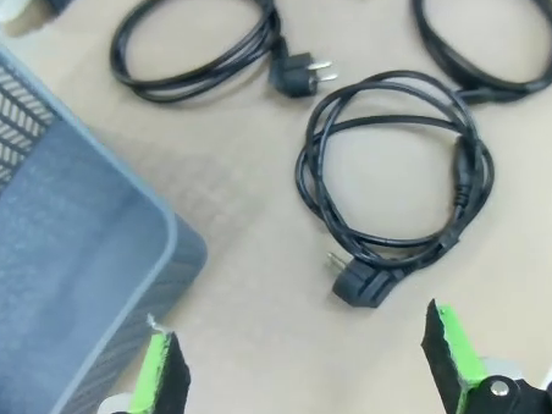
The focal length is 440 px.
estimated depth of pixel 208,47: 38.9 cm
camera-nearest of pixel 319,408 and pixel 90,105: Pixel 319,408
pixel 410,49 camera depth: 37.4 cm
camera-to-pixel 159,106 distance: 38.3 cm
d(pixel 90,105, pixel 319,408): 33.7 cm
